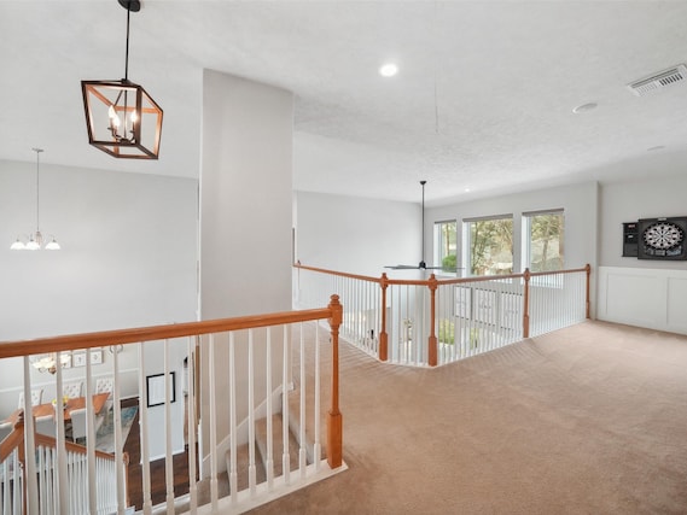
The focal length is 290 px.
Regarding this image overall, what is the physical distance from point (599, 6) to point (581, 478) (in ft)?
9.11

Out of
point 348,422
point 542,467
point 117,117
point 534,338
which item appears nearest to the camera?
point 117,117

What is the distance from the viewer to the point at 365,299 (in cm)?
394

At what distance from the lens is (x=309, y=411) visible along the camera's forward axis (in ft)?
7.95

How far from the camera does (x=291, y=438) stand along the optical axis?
2.33 metres

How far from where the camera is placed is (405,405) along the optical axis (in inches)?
99.6

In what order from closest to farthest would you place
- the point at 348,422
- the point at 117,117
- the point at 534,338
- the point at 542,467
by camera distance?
the point at 117,117
the point at 542,467
the point at 348,422
the point at 534,338

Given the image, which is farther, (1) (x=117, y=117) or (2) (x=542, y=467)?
(2) (x=542, y=467)

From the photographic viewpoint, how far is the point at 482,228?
7.44 meters

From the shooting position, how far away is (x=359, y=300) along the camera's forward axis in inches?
160

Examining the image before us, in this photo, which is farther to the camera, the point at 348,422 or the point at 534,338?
the point at 534,338

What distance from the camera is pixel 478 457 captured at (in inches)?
76.0

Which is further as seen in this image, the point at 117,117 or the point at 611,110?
the point at 611,110

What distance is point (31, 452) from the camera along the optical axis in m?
1.23

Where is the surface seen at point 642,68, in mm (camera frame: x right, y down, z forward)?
(2288, -1453, 2276)

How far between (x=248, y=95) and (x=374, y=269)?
5.96 metres

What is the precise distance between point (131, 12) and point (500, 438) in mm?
3674

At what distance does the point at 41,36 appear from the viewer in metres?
1.90

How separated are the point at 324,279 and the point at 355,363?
207 centimetres

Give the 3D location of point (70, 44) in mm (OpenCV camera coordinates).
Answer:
(-1884, -1473, 1964)

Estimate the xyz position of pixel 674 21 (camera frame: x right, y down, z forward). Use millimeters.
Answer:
(2031, -1457, 1832)

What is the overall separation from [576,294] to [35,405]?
33.8 ft

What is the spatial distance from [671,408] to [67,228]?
8.10 m
